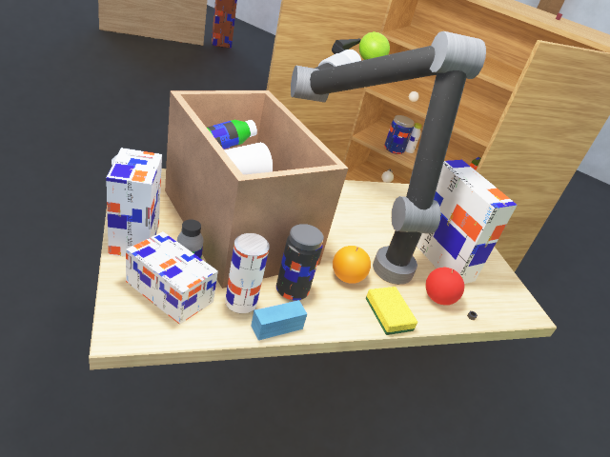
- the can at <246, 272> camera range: 0.771 metres
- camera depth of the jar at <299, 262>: 0.818 metres
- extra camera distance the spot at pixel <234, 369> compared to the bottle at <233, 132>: 0.660 metres
